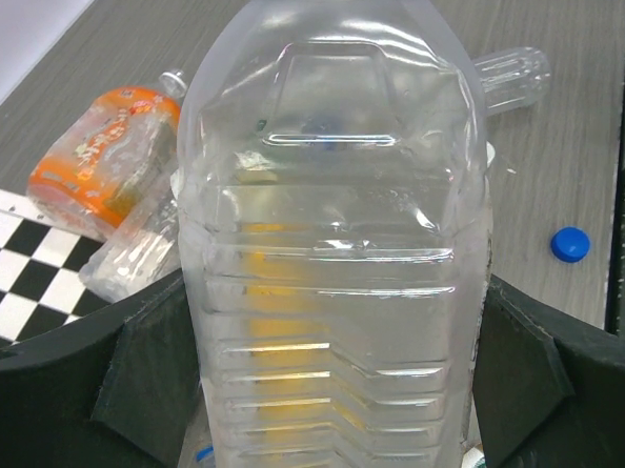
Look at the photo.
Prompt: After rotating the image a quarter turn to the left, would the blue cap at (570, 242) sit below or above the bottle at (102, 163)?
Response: above

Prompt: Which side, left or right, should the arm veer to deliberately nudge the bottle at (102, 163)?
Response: left

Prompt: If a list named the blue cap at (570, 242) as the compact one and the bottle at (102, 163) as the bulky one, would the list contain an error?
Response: no

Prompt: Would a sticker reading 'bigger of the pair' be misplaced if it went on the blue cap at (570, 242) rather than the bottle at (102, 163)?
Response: yes

